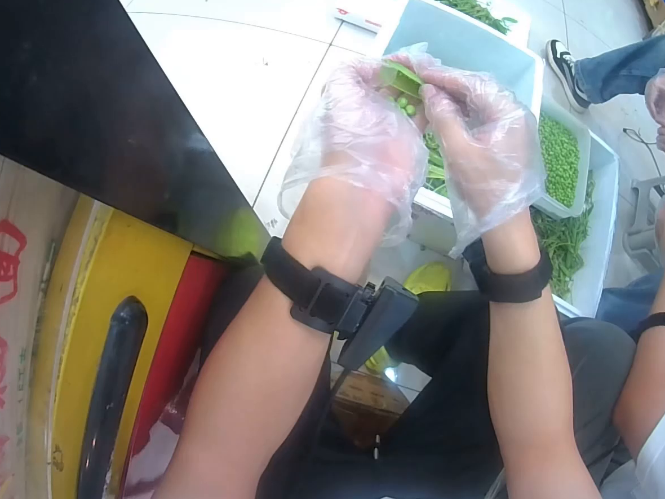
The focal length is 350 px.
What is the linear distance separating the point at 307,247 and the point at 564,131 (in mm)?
913

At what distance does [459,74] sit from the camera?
209 millimetres

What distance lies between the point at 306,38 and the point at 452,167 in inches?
33.64

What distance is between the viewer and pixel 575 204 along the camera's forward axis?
0.686 metres

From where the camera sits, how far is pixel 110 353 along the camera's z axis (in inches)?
5.40

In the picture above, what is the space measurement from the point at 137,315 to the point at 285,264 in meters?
0.097

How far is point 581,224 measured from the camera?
29.86 inches

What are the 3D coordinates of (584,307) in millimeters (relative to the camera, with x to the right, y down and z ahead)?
(640, 137, 694)

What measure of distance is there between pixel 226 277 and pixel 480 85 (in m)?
0.258

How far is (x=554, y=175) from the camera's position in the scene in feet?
2.331

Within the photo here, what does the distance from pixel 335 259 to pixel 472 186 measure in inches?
4.13

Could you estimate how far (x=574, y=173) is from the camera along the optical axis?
71.6cm

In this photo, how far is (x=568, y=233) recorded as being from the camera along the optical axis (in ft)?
2.445

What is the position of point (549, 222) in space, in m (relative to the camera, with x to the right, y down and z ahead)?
(0.554, -0.073, 0.752)

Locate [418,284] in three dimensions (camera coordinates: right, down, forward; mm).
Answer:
(190, 77, 747)

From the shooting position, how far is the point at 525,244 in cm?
22.1

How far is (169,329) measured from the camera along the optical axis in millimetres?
230

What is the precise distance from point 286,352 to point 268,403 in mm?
41
